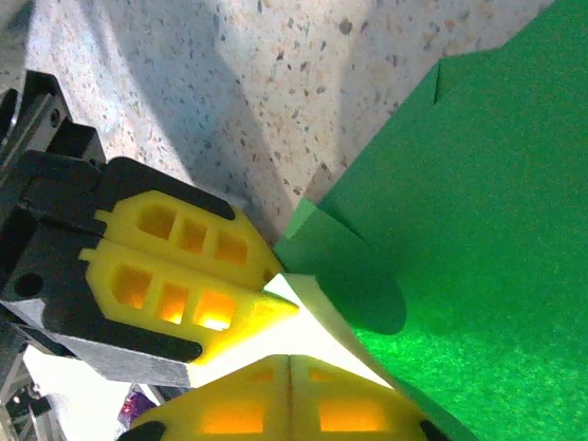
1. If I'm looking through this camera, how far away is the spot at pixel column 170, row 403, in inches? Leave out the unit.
2.7
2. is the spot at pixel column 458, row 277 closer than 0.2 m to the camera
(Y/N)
Y
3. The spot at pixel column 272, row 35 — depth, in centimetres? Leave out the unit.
11.5
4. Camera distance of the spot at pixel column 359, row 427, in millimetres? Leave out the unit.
73
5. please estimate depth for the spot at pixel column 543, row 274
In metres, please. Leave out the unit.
0.079
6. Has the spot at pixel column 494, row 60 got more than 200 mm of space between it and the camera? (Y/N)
N
